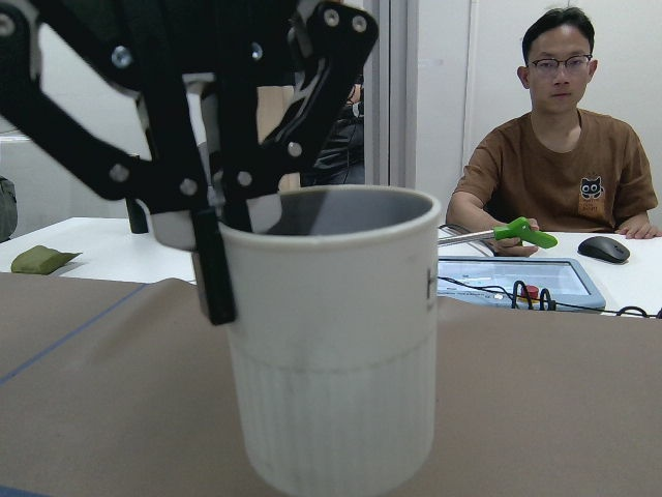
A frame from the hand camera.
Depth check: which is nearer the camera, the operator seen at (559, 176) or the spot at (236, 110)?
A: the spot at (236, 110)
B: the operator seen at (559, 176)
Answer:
A: the spot at (236, 110)
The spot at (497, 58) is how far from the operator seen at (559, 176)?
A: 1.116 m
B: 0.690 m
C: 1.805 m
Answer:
A: 1.116 m
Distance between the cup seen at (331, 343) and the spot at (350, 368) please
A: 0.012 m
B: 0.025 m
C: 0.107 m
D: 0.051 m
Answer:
A: 0.012 m
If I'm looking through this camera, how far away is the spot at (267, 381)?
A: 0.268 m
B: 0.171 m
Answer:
B: 0.171 m
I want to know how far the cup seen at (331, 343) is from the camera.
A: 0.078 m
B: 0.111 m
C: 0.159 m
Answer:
C: 0.159 m
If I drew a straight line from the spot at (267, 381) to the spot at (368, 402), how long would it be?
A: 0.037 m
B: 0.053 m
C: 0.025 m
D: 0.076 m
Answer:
A: 0.037 m
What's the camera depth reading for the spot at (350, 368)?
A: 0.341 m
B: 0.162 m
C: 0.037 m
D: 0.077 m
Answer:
B: 0.162 m
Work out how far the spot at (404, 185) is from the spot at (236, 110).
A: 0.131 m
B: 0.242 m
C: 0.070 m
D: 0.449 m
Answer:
D: 0.449 m
